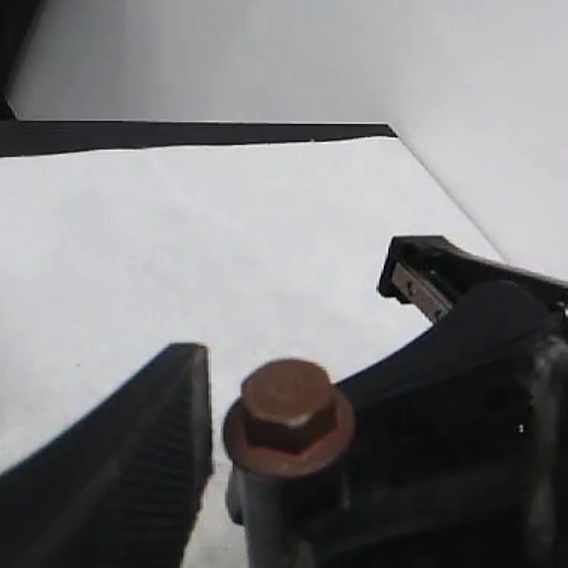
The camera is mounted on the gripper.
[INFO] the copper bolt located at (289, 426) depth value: 0.110 meters
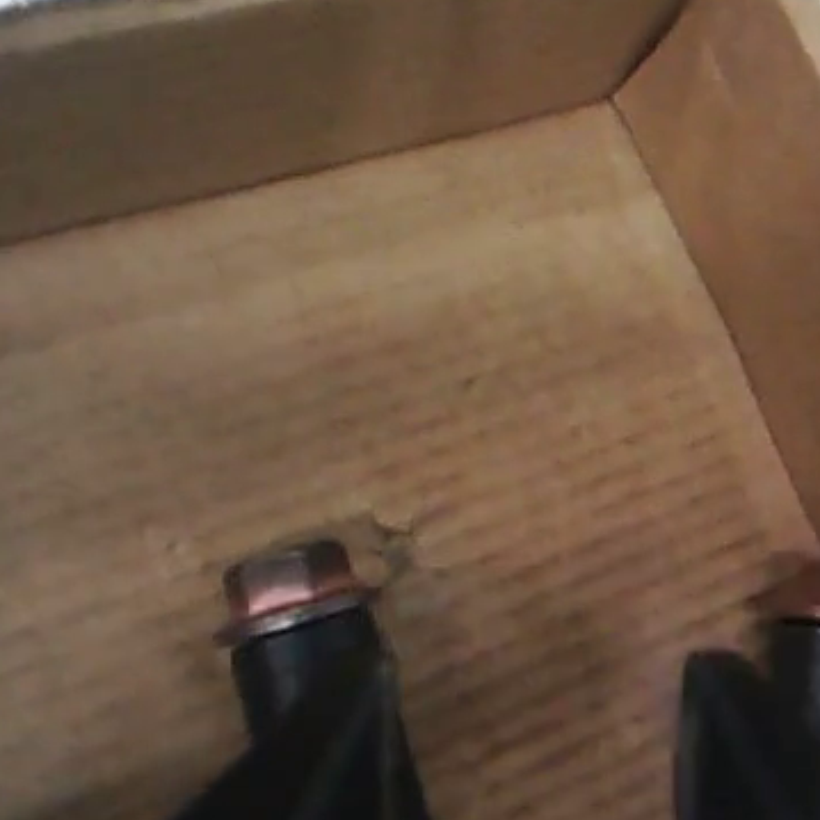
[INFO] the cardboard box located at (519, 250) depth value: 0.169 meters
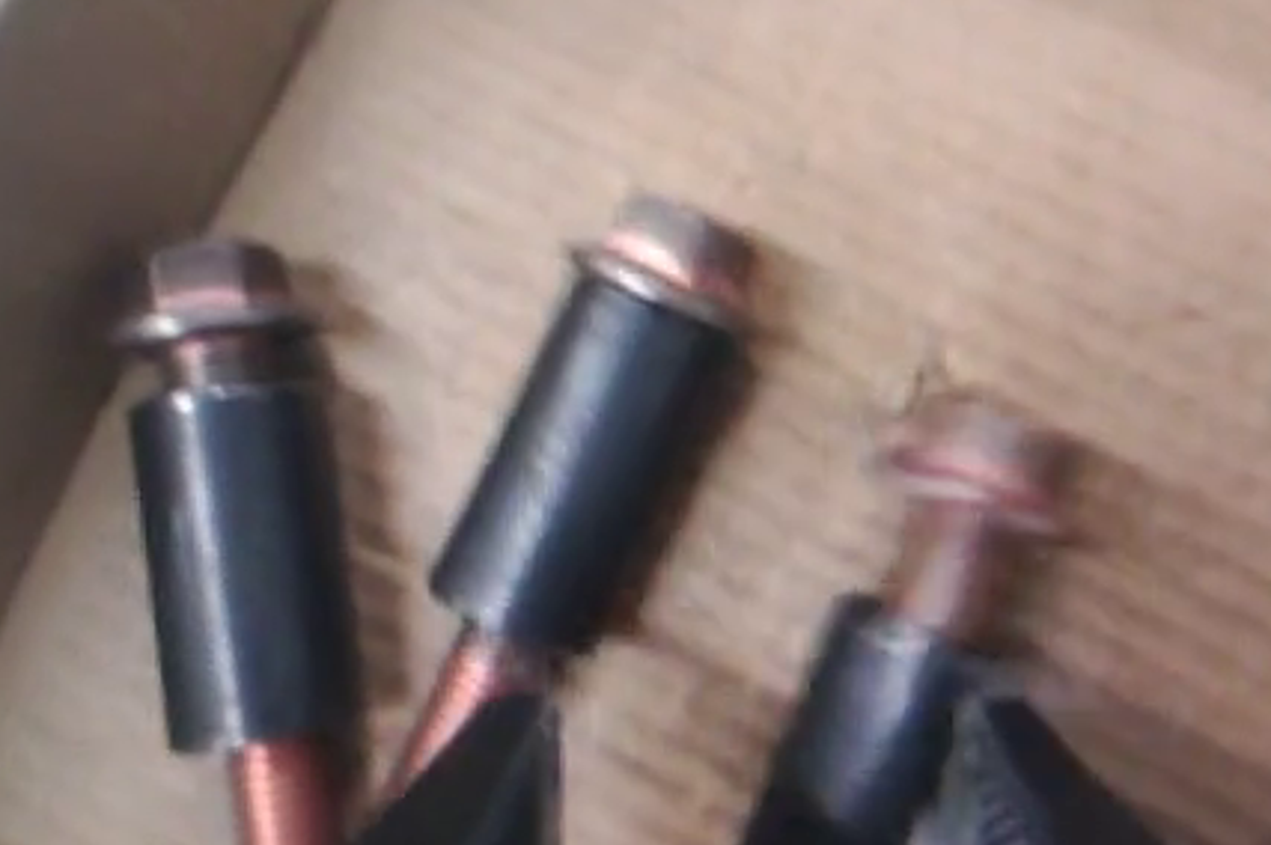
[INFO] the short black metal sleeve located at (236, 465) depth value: 0.138 meters
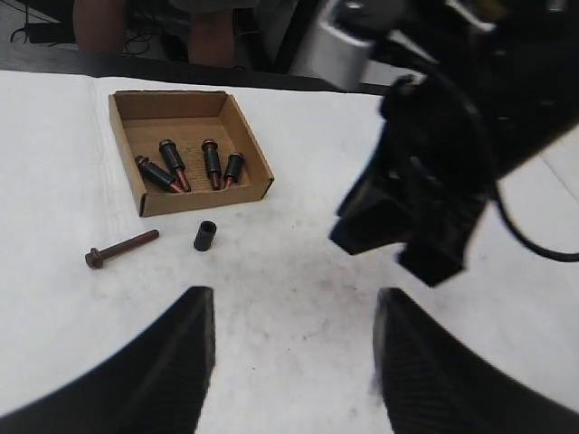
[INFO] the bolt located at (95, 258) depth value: 0.417 meters
